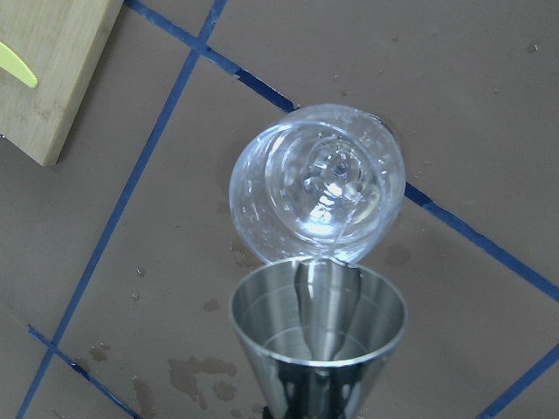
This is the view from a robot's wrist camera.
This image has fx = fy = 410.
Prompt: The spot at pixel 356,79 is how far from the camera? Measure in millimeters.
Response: 328

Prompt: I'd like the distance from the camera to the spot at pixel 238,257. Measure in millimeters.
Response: 395

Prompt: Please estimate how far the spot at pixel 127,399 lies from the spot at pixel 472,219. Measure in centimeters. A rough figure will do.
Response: 43

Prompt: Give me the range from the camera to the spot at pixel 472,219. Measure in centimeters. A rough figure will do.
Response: 33

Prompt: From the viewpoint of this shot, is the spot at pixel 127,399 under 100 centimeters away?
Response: yes

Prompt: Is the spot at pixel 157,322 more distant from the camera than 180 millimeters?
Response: yes

